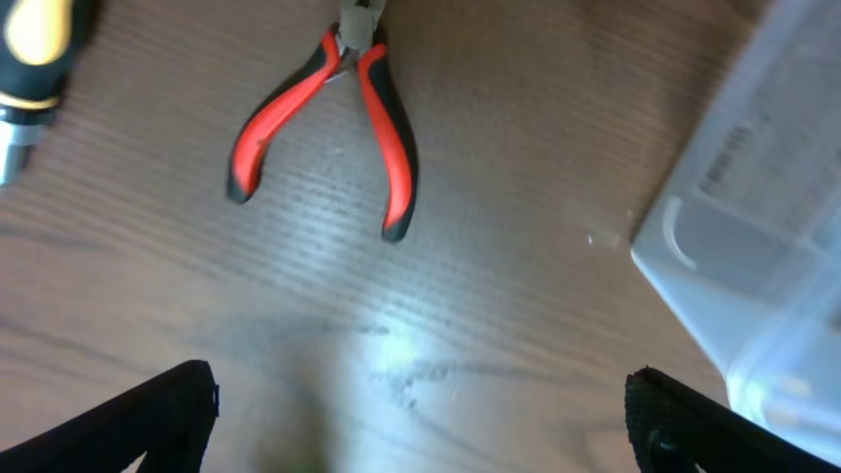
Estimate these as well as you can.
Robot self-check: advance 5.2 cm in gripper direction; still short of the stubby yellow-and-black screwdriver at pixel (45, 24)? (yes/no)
Yes.
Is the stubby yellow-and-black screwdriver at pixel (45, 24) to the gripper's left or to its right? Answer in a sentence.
Relative to my fingers, the stubby yellow-and-black screwdriver at pixel (45, 24) is on my left.
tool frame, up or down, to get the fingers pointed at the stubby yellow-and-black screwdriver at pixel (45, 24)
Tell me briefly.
It's up in the gripper's frame.
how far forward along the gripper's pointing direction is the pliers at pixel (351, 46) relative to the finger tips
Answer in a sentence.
The gripper's remaining advance to be level with the pliers at pixel (351, 46) is 0.120 m.
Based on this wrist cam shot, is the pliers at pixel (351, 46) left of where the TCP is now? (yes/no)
Yes.
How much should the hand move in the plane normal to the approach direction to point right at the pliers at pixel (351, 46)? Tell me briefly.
Shift 0.029 m left and 0.066 m up.
